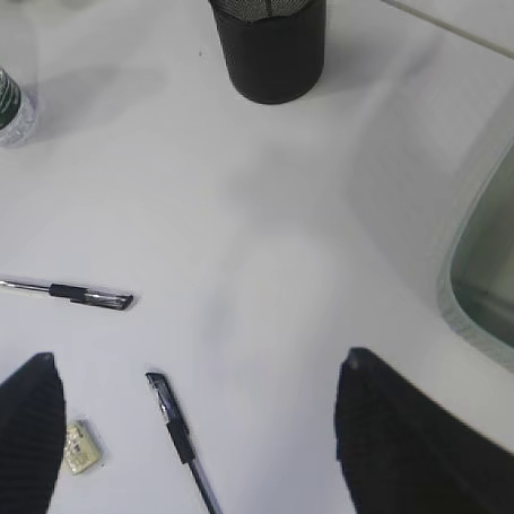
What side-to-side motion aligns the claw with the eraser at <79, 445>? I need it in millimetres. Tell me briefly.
80 millimeters to the left, roughly.
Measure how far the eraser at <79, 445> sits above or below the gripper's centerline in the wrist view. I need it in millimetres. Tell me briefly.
A correction of 221 millimeters down.
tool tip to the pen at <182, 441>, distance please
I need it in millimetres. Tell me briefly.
Roughly 294 millimeters.
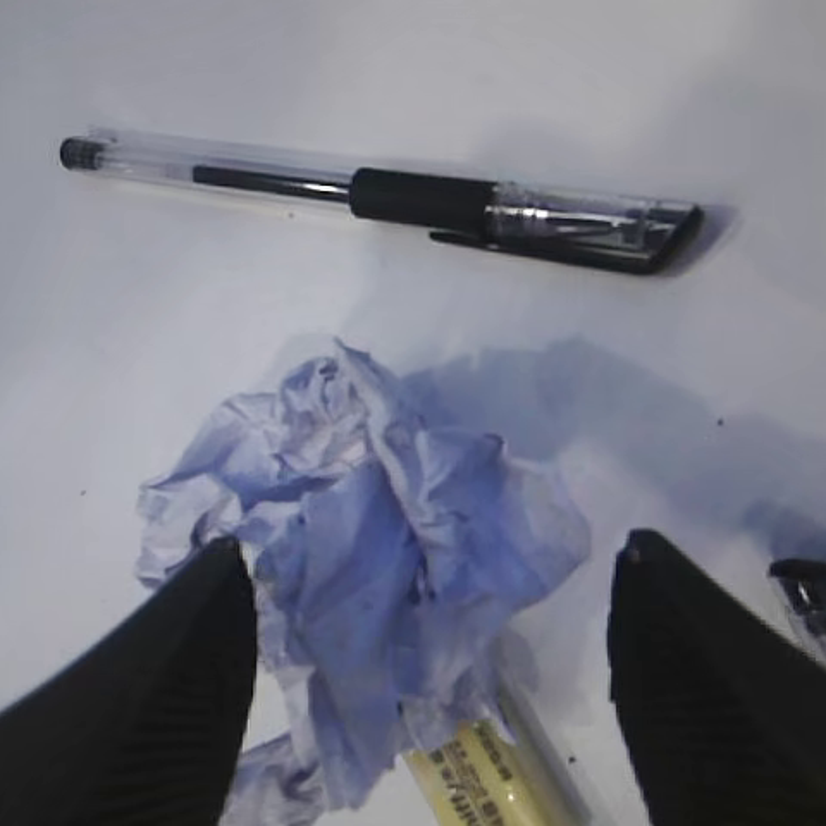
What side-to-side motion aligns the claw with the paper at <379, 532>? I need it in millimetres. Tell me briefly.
7 millimeters to the left, roughly.
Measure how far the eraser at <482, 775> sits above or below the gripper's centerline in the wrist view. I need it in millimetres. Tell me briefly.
A correction of 61 millimeters down.
